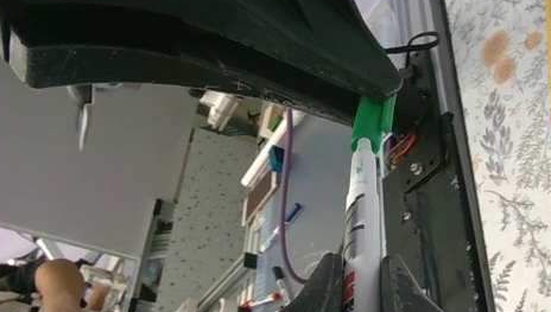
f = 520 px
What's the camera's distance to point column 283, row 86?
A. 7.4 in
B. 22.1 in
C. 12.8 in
A

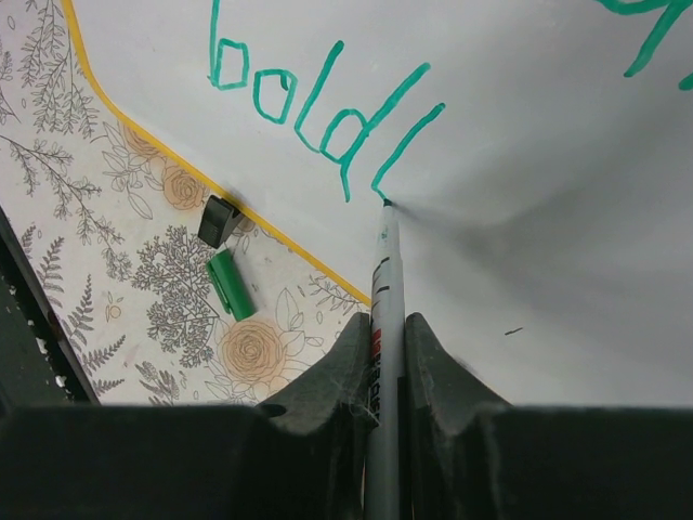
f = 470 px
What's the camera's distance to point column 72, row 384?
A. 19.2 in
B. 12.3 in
B

